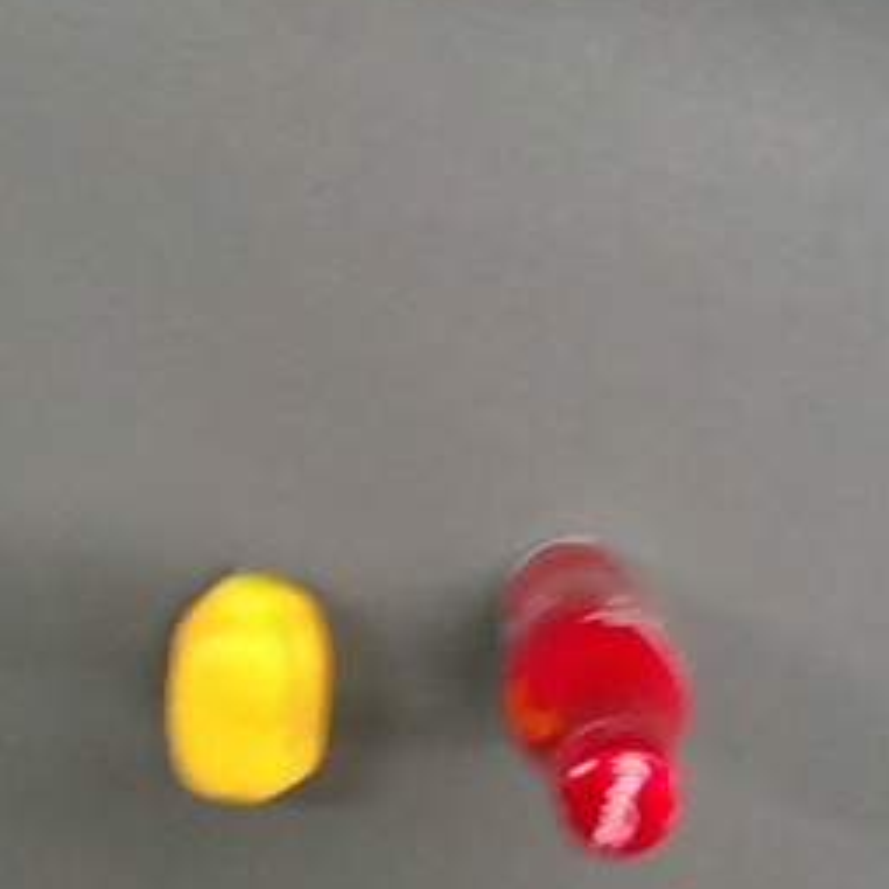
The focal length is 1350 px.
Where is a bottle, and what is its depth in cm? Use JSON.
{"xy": [593, 666], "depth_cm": 35.0}
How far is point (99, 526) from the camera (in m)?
0.477
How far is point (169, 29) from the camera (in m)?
0.449
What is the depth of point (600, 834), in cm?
29.9
